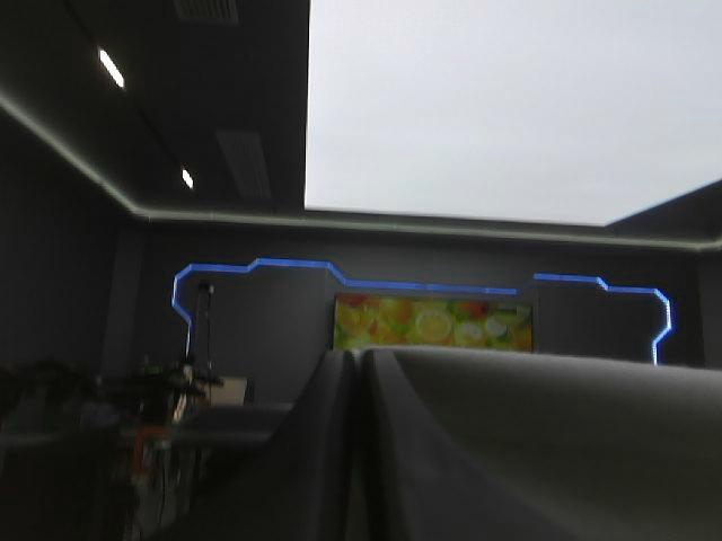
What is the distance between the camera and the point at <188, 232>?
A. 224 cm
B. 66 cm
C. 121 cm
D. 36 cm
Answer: A.
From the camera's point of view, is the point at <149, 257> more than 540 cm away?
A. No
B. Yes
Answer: A.
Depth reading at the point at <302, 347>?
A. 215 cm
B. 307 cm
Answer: A.
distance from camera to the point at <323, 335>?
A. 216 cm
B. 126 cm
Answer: A.
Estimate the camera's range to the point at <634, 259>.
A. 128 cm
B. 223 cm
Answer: B.
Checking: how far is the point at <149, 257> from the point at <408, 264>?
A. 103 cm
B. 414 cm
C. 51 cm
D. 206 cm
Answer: A.
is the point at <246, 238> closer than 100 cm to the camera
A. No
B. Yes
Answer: A.
